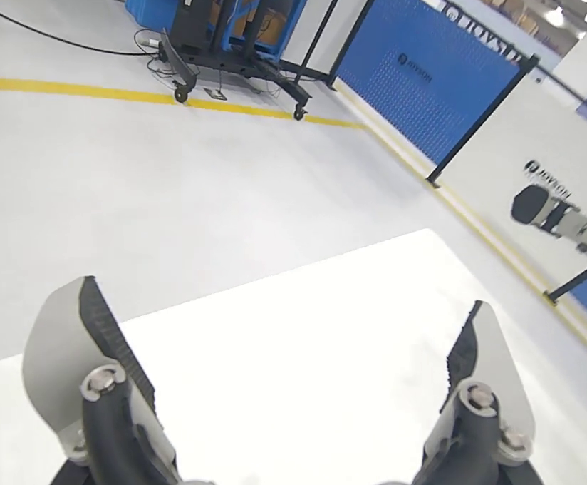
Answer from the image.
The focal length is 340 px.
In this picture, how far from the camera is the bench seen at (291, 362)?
36 centimetres

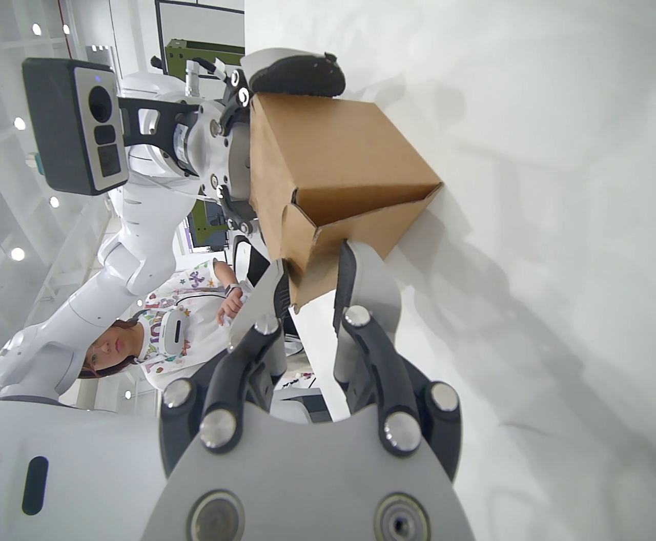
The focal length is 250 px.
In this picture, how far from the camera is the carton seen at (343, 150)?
12 centimetres

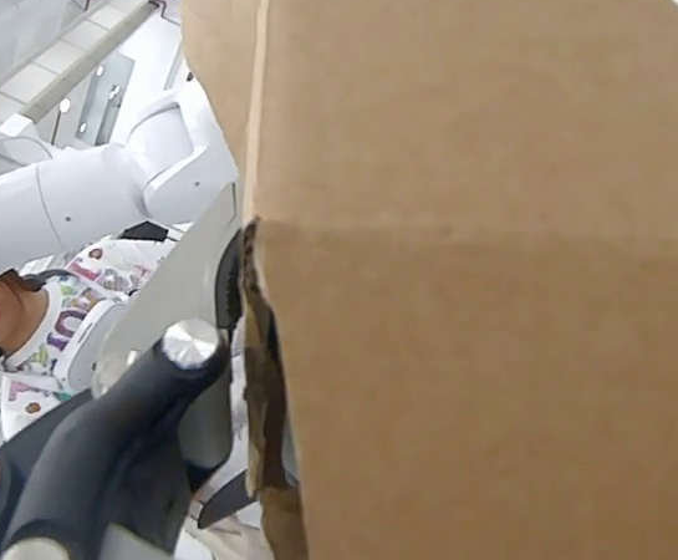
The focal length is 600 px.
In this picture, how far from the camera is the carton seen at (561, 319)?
7 centimetres

